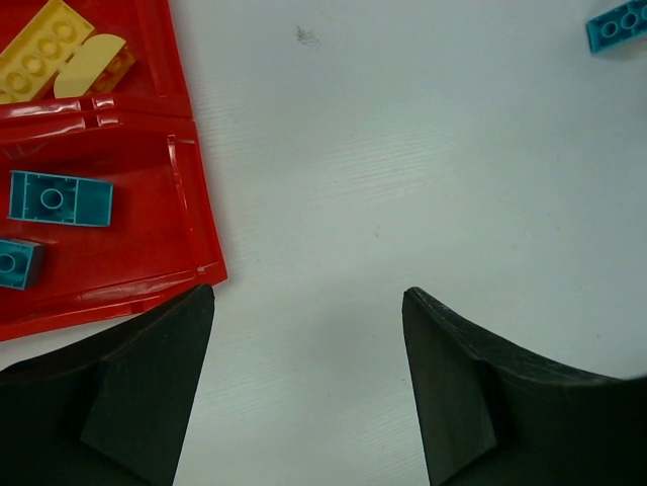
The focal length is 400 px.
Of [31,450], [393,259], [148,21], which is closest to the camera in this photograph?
[31,450]

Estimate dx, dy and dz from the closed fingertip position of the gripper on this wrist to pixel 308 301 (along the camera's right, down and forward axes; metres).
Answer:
(-0.004, 0.028, 0.194)

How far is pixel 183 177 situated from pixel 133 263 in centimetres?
8.5

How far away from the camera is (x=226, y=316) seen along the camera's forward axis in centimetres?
32.9

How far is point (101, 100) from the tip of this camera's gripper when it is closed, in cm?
17.5

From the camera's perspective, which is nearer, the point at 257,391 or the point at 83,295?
the point at 83,295

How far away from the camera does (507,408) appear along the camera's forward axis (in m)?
0.066

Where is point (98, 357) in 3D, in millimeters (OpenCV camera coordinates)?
(-45, 22, 80)

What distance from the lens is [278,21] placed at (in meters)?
0.318

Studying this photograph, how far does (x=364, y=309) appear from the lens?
35.5cm

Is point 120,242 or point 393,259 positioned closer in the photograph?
point 120,242

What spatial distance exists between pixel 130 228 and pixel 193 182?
0.068m

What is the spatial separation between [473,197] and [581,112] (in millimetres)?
148

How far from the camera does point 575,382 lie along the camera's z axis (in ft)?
0.200

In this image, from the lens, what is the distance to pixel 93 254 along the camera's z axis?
297 millimetres

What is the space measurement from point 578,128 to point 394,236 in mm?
223

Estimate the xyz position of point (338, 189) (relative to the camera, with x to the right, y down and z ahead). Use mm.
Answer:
(16, -51, 341)

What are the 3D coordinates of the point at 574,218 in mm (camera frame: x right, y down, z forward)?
(260, -32, 398)

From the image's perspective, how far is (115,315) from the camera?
0.785ft

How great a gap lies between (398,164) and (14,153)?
0.917 feet

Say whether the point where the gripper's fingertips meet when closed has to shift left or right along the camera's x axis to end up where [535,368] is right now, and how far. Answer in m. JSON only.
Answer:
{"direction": "right", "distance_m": 0.046}

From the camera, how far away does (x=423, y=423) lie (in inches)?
4.76

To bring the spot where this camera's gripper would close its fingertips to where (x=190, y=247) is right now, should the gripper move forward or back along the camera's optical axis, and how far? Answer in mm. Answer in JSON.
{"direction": "forward", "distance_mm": 128}

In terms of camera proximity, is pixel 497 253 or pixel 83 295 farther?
pixel 497 253

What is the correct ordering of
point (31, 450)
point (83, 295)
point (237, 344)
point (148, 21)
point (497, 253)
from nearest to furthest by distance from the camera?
point (31, 450)
point (148, 21)
point (83, 295)
point (237, 344)
point (497, 253)

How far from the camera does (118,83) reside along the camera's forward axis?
0.955ft

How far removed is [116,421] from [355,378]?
300mm
